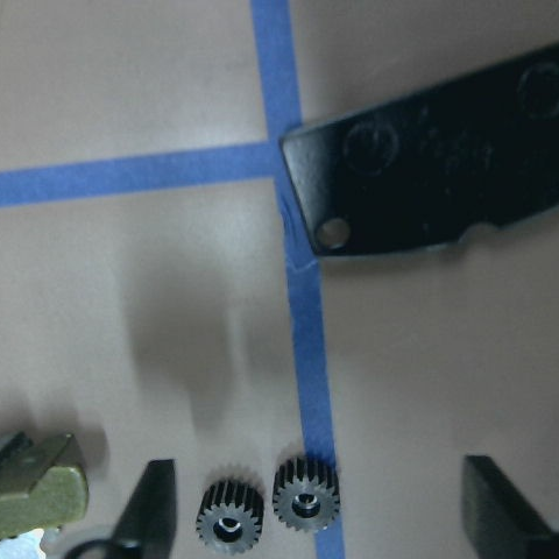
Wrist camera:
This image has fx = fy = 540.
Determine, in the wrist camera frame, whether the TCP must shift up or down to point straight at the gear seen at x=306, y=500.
Down

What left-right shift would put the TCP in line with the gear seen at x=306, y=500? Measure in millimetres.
Left 2 mm

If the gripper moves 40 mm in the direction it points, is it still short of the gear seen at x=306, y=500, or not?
No

